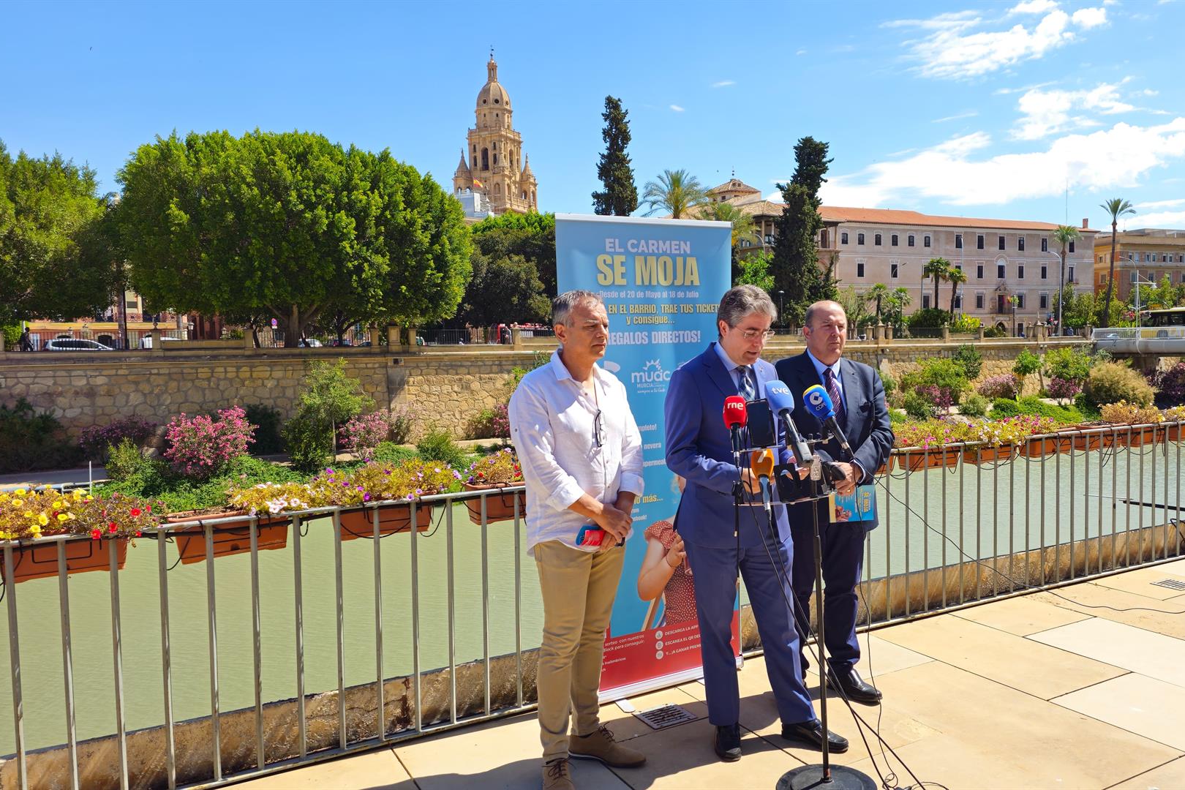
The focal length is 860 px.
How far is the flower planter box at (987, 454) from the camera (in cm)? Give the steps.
Edge pixels: (962, 456), (1018, 451)
Actual size across the view ≈ 33.9 cm
Apparent size = √((1018 − 962)² + (456 − 451)²) = 56 px
Depth = focal length × actual size ÷ apparent size = 860 × 33.9 ÷ 56 = 520.6 cm
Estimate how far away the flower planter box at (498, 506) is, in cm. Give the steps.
Edge pixels: (465, 503), (525, 503)
Actual size across the view ≈ 25.4 cm
Apparent size = 525 − 465 = 60 px
Depth = focal length × actual size ÷ apparent size = 860 × 25.4 ÷ 60 = 364.1 cm
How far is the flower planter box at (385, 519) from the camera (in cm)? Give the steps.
Edge pixels: (340, 526), (431, 515)
Actual size across the view ≈ 36.3 cm
Apparent size = √((431 − 340)² + (526 − 515)²) = 92 px
Depth = focal length × actual size ÷ apparent size = 860 × 36.3 ÷ 92 = 339.3 cm
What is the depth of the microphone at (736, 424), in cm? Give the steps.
Edge pixels: (736, 394), (736, 454)
Actual size across the view ≈ 18.9 cm
Apparent size = 454 − 394 = 60 px
Depth = focal length × actual size ÷ apparent size = 860 × 18.9 ÷ 60 = 270.9 cm
